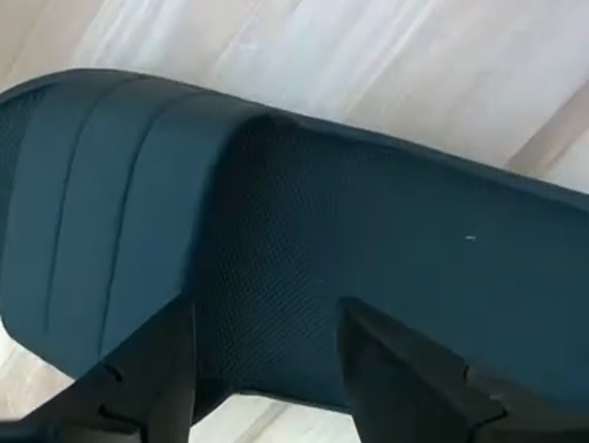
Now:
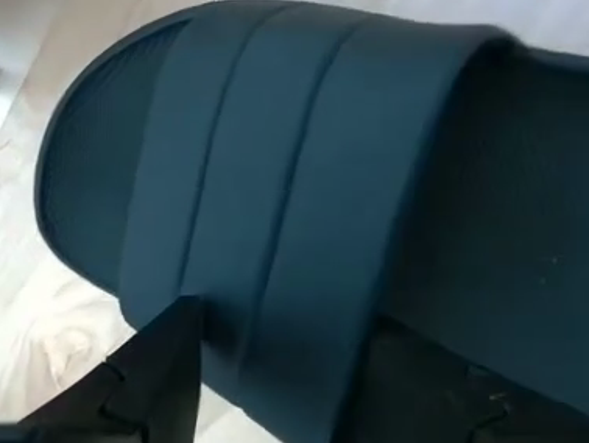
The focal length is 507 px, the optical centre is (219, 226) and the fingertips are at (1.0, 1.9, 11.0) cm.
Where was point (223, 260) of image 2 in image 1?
[77, 278]
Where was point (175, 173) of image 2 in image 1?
[38, 212]
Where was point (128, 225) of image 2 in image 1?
[4, 255]
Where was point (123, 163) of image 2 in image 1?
[2, 200]
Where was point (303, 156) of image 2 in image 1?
[128, 204]
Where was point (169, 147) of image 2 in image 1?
[32, 191]
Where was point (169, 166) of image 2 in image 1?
[32, 206]
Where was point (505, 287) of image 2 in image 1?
[302, 283]
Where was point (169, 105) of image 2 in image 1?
[30, 158]
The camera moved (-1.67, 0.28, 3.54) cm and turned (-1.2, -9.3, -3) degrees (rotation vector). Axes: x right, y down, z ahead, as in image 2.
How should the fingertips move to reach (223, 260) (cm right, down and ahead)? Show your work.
Match in image 1: (77, 278)
Lens distortion: small
Without the rotation = (77, 278) rotated by (1.2, 9.3, 3) degrees = (161, 261)
Shift in x = 161 - 223 = -62 px
Pixels from centre = 161 - 219 = -58 px
Depth = (focal length × move right - pixels from centre × move ahead) / shift = (507 × (-1.67) - (-58) × 3.54) / (-62) = (-846.69 - (-205.32)) / (-62) = -641.37 / (-62) = 10.3 cm
Right of the camera = (x - centre x) × depth / focal length = (223 - 219) × 10.3 / 507 = 0.1 cm
Down from the camera = (y - centre y) × depth / focal length = (260 - 226) × 10.3 / 507 = 0.7 cm
Offset = (right, down, depth) - fingertips = (0.1, 0.7, 10.3) - (1.0, 1.9, 11.0) = (-0.9, -1.2, -0.7) cm
Between the fingers? maybe
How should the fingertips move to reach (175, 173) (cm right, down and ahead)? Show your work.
Match in image 1: (38, 212)
Lens distortion: small
Without the rotation = (38, 212) rotated by (1.2, 9.3, 3) degrees = (127, 195)
Shift in x = 127 - 175 = -48 px
Pixels from centre = 127 - 219 = -92 px
Depth = (focal length × move right - pixels from centre × move ahead) / shift = (507 × (-1.67) - (-92) × 3.54) / (-48) = (-846.69 - (-325.68)) / (-48) = -521.01 / (-48) = 10.9 cm
Right of the camera = (x - centre x) × depth / focal length = (175 - 219) × 10.9 / 507 = -0.9 cm
Down from the camera = (y - centre y) × depth / focal length = (173 - 226) × 10.9 / 507 = -1.1 cm
Offset = (right, down, depth) - fingertips = (-0.9, -1.1, 10.9) - (1.0, 1.9, 11.0) = (-1.9, -3.0, -0.1) cm
Between the fingers? no
